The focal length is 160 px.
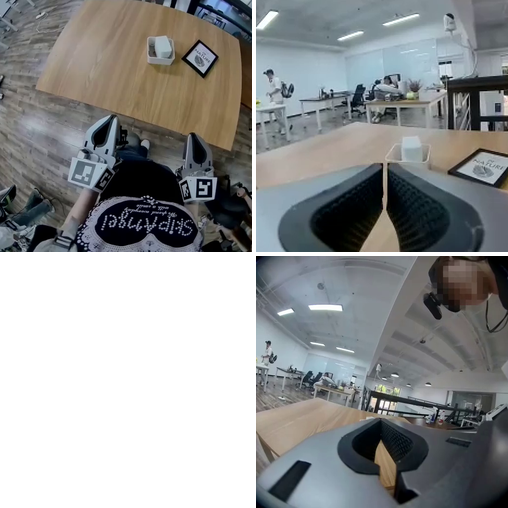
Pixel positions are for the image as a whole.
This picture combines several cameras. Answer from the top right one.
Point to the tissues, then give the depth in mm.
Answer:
(412, 145), 479 mm

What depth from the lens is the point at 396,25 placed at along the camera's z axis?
5.332 metres

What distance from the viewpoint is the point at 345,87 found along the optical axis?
263.12 inches

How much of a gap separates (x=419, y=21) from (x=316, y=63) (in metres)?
4.277

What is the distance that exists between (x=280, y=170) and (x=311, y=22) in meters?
6.246

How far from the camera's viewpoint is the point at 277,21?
4307 millimetres

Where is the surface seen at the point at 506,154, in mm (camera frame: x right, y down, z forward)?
(416, 116, 488)

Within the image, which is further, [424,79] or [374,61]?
[374,61]

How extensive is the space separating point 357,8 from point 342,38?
1522 millimetres

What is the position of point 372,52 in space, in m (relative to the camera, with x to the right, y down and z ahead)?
(-0.379, -2.845, 5.968)

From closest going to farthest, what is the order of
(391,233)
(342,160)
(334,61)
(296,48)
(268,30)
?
(391,233), (342,160), (268,30), (296,48), (334,61)

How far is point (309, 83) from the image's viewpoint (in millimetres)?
5796

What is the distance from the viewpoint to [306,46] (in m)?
5.476

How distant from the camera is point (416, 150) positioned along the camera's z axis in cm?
46.5

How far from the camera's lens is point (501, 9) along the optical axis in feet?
12.643

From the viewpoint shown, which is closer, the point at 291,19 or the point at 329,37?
the point at 291,19

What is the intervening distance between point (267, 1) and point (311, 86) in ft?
10.832

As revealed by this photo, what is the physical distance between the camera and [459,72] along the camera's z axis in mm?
5105
